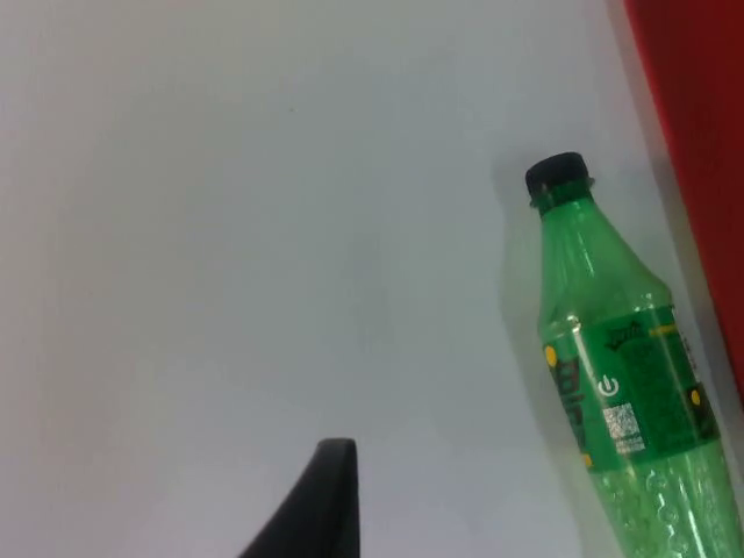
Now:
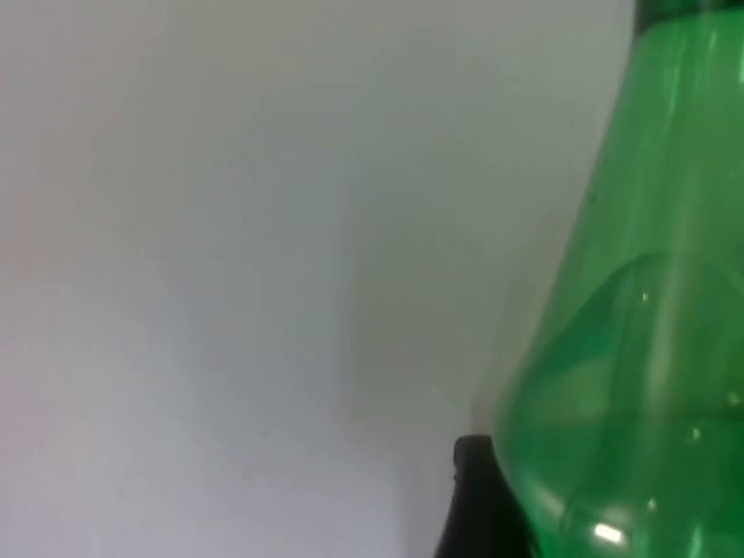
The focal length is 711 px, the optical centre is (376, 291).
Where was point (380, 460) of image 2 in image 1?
[522, 368]
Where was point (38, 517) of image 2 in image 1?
[404, 400]
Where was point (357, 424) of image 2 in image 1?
[512, 355]
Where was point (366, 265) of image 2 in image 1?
[508, 300]
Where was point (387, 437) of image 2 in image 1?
[524, 359]
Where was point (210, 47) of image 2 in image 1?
[453, 241]
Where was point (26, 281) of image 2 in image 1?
[399, 316]
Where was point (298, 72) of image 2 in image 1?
[479, 245]
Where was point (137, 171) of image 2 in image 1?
[433, 278]
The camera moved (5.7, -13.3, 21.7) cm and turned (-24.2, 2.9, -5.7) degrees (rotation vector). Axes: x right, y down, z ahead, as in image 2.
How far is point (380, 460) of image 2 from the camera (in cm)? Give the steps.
In image 1: (522, 368)
Lens distortion: small
Without the rotation = (522, 368) rotated by (24.2, -2.9, 5.7) degrees = (496, 74)
Parallax in y = 74 - 460 = -386 px
Pixels from centre = 74 - 291 = -217 px
Depth = (focal length * move down - pixels from centre * move ahead) / parallax = (711 * (-13.3) - (-217) * 21.7) / (-386) = (-9456.3 - (-4708.9)) / (-386) = -4747.4 / (-386) = 12.3 cm
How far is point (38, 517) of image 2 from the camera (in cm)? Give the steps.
In image 1: (404, 400)
Lens distortion: small
Without the rotation = (404, 400) rotated by (24.2, -2.9, 5.7) degrees = (372, 95)
Parallax in y = 95 - 517 = -422 px
Pixels from centre = 95 - 291 = -196 px
Depth = (focal length * move down - pixels from centre * move ahead) / parallax = (711 * (-13.3) - (-196) * 21.7) / (-422) = (-9456.3 - (-4253.2)) / (-422) = -5203.1 / (-422) = 12.3 cm
